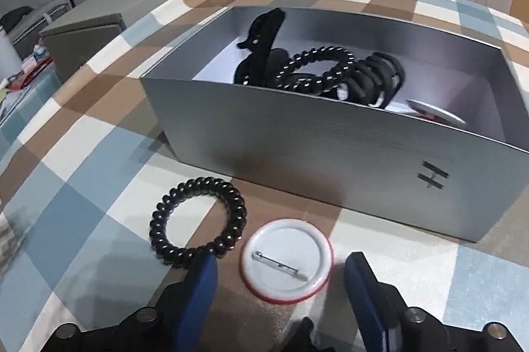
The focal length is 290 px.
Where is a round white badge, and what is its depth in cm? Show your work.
Position in the image: (286, 259)
Edge pixels: (255, 293), (319, 230)
Apparent size = sqrt((319 - 255)^2 + (293 - 230)^2) = 90 px
Physical size: about 4.2 cm
Depth = focal length * physical size / apparent size = 290 * 4.2 / 90 = 13.5 cm
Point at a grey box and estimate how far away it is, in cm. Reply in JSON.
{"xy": [375, 162], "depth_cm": 11.1}
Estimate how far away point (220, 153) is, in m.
0.150
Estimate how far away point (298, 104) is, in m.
0.104
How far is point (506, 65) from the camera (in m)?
0.115
